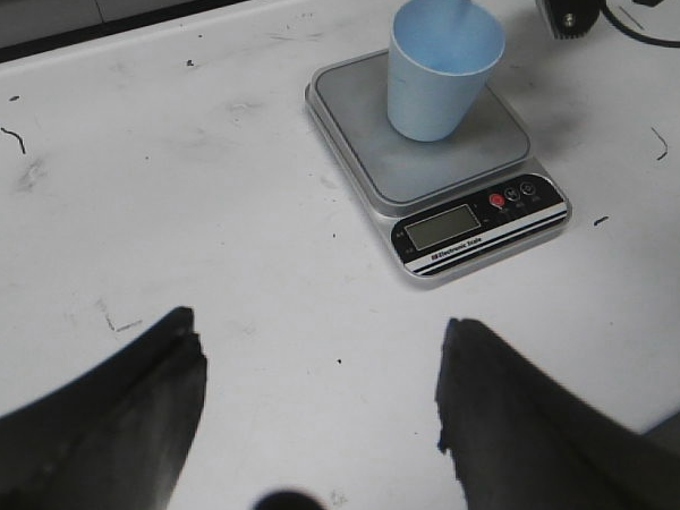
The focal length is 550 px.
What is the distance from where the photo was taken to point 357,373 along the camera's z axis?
373 millimetres

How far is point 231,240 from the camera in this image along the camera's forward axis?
41.2 cm

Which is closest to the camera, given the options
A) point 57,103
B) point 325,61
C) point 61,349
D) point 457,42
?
point 61,349

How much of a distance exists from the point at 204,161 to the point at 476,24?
0.751 ft

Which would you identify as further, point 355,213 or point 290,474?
point 355,213

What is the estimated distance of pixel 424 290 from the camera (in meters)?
0.405

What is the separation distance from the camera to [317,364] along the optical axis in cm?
37.4

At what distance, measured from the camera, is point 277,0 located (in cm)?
53.8

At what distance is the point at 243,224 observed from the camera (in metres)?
0.419

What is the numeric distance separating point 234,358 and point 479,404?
0.290 metres

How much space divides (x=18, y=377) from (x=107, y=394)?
1.074 ft

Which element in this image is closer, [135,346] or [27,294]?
[135,346]

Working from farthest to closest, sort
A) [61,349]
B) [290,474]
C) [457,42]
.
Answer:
[457,42] > [61,349] > [290,474]

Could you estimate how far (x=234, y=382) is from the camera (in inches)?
14.34

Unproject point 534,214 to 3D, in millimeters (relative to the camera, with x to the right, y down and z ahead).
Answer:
(146, -30, 419)

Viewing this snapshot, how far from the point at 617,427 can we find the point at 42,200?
431 millimetres

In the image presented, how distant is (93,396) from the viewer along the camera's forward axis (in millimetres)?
80

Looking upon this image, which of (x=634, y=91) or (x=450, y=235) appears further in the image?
(x=634, y=91)

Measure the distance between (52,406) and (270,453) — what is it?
288 millimetres

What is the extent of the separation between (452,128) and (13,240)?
0.330m

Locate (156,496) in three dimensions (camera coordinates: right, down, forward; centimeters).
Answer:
(-3.1, 4.1, 9.7)

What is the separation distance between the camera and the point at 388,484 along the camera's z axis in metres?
0.344

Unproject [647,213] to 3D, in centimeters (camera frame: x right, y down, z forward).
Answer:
(24.8, -3.4, 45.4)
